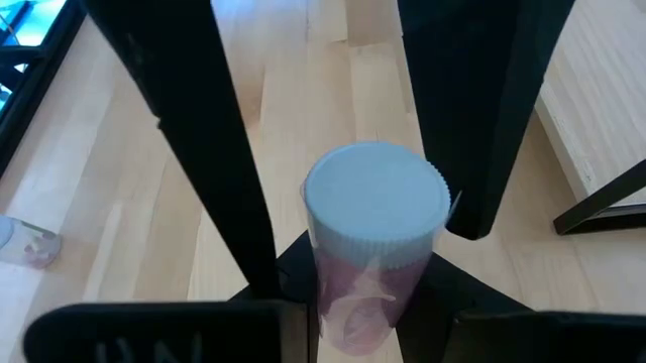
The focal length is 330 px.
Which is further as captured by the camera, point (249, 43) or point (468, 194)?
point (249, 43)

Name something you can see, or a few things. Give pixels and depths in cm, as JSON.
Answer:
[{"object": "pink white-capped bottle", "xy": [373, 242], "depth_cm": 5.2}]

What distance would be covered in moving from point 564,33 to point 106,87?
484 mm

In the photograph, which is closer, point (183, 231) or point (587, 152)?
point (587, 152)

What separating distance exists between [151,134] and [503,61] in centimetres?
36.0

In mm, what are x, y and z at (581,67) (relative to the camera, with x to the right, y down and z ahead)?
(190, -87, 239)

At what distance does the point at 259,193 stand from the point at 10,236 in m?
0.318

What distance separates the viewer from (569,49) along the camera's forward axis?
24.9 cm

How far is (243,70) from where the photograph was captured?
1.219ft

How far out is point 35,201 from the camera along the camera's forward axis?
329mm

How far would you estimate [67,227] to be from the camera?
1.008ft

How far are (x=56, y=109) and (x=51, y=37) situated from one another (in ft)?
0.419

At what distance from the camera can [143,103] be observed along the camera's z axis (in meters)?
0.373

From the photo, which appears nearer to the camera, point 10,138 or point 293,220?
point 293,220

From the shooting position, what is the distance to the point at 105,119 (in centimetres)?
37.2

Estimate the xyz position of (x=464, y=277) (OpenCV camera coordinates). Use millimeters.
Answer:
(29, 20, 68)

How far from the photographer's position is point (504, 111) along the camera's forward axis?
66mm

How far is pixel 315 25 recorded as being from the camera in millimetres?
388
